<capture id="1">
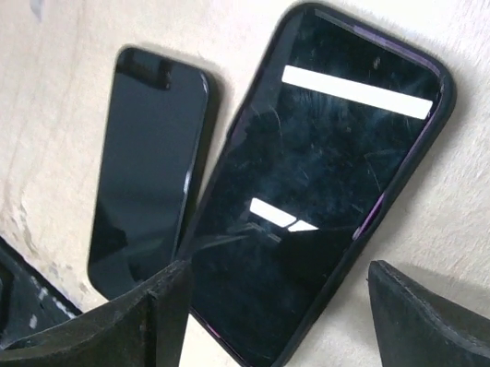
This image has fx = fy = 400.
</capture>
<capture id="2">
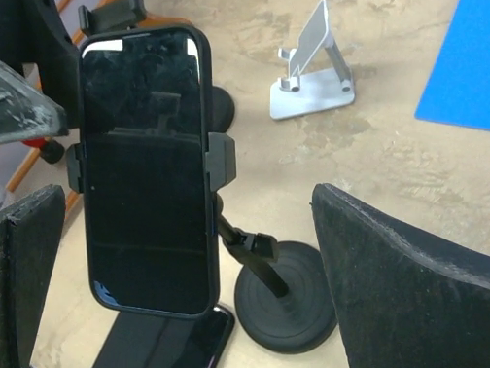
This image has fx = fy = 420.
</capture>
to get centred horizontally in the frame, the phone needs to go right.
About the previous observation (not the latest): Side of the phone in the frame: right.
